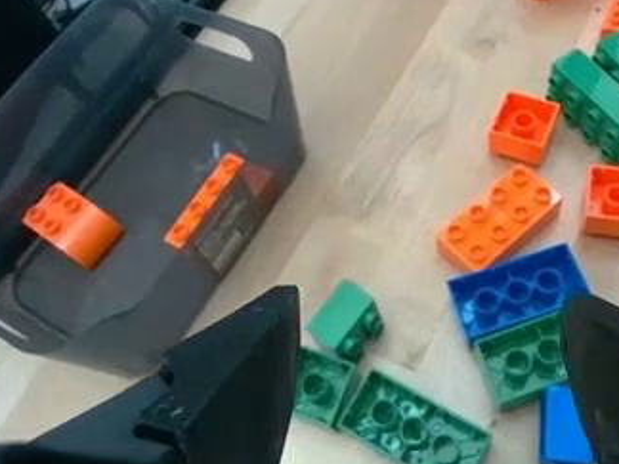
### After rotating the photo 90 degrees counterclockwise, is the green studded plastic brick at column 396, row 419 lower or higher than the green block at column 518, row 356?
lower

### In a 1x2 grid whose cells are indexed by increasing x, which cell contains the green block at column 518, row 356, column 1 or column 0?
column 1

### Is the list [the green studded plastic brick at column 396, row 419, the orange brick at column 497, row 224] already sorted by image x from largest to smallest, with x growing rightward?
no

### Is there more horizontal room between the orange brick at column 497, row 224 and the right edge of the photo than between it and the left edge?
no

